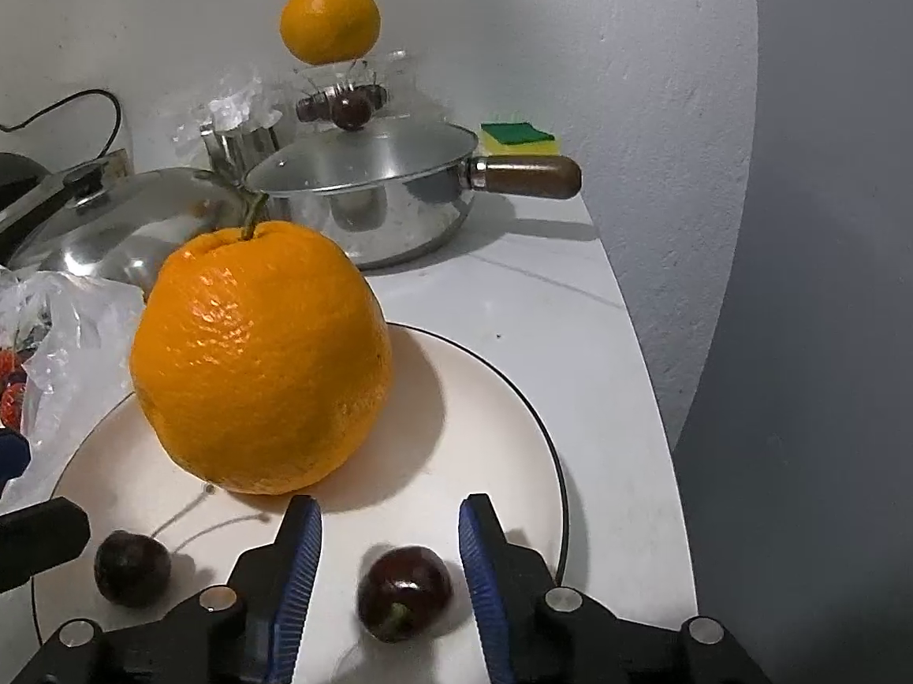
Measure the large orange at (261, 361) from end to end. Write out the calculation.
Actual size ≈ 8.4 cm
Opposite edges: (214, 482), (313, 232)
Apparent size = √((313 - 214)² + (482 - 232)²) = 269 px
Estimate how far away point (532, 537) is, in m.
0.130
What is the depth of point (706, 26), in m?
0.359
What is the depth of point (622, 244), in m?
0.580
